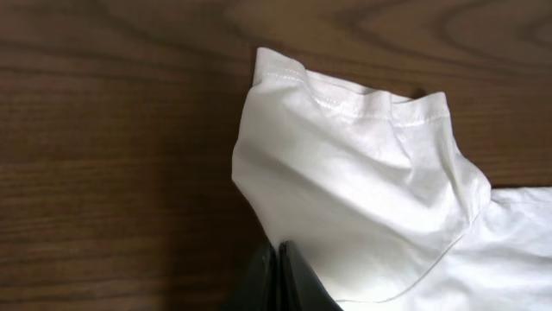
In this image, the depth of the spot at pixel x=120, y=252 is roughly 16 cm.
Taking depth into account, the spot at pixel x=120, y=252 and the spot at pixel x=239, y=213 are 7 cm apart.
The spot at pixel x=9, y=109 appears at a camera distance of 16 cm.
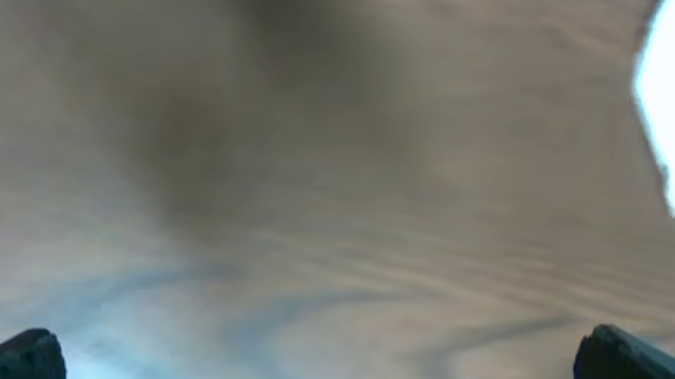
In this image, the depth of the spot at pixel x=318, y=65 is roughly 33 cm.
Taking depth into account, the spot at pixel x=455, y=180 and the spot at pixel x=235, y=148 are 14 cm apart.
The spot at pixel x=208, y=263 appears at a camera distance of 30 cm.
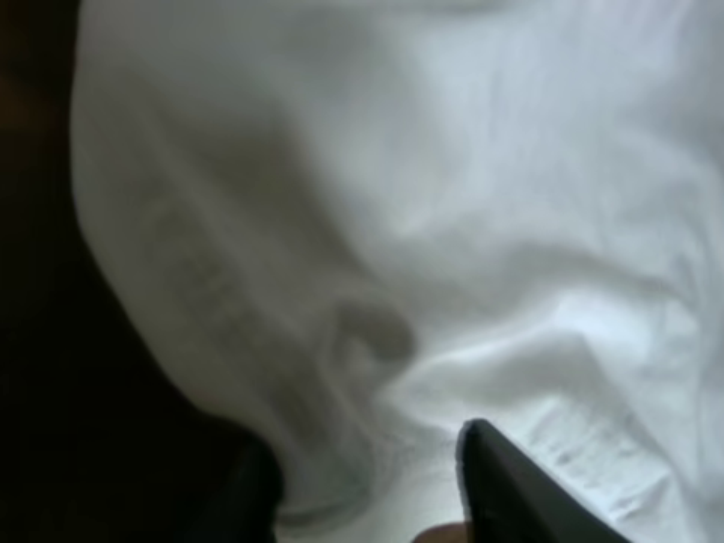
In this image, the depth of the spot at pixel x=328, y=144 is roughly 12 cm.
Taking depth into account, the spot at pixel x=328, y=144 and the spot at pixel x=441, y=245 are 4 cm apart.
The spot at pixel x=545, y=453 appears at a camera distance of 15 cm.
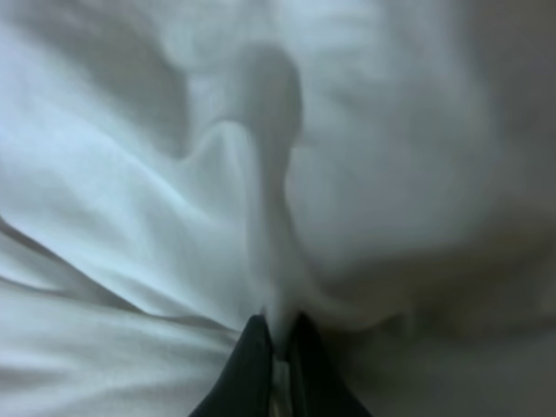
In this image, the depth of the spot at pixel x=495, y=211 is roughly 10 cm.
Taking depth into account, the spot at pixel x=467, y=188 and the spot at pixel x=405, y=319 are 4 cm apart.
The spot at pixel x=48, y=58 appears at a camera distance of 12 cm.
